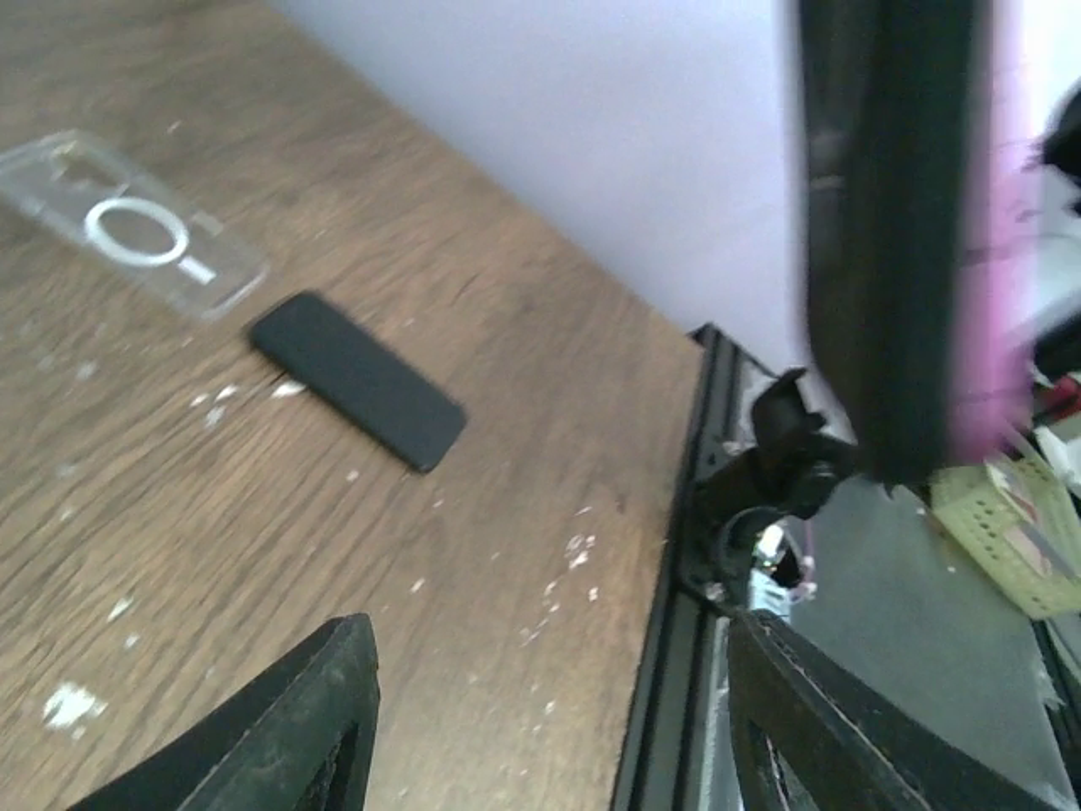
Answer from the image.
real length of the phone at <328, 353> in mm? Answer in JSON.
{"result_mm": 147}
Is it the green basket or the phone at <328, 353> that's farther from the camera? Answer in JSON.
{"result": "green basket"}
